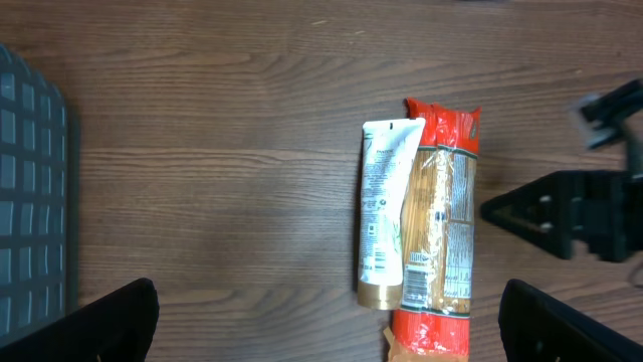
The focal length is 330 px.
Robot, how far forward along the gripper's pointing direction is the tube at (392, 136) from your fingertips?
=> 28.8cm.
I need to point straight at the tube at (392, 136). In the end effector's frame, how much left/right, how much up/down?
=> 7.8cm right / 4.5cm down.
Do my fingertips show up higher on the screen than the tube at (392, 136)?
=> No.
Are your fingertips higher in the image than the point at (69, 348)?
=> Yes.
